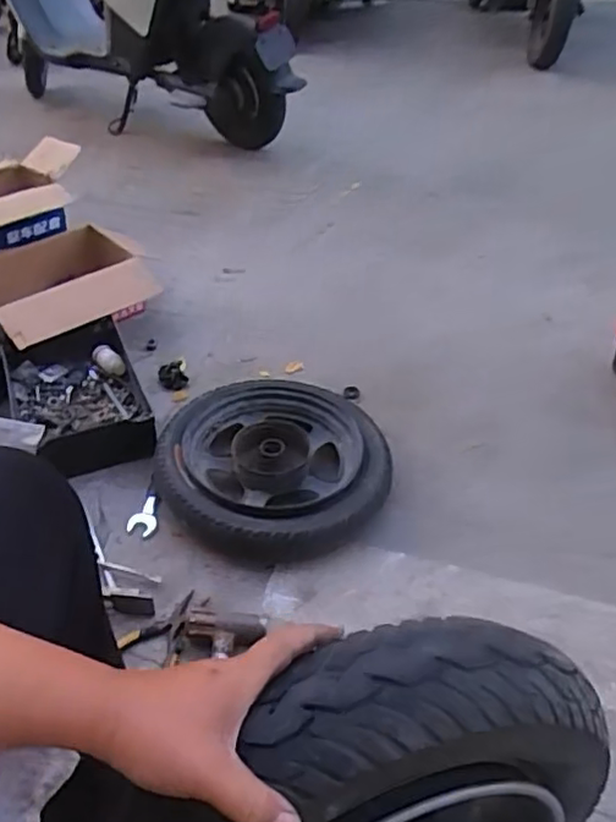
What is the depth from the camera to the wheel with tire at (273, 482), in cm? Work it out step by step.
Opposite edges: (153, 470), (393, 470)
True size across the view ≈ 36.3 cm
Apparent size = 393 − 153 = 240 px
Focal length ≈ 700 px
Depth = focal length × true size ÷ apparent size = 700 × 36.3 ÷ 240 = 105.9 cm
